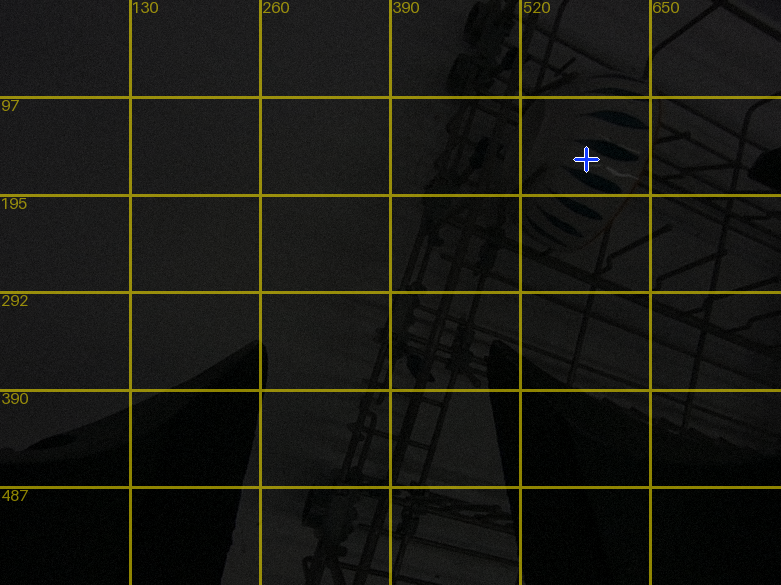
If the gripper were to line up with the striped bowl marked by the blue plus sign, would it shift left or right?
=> right
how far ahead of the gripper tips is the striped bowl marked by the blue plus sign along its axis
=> around 141 millimeters
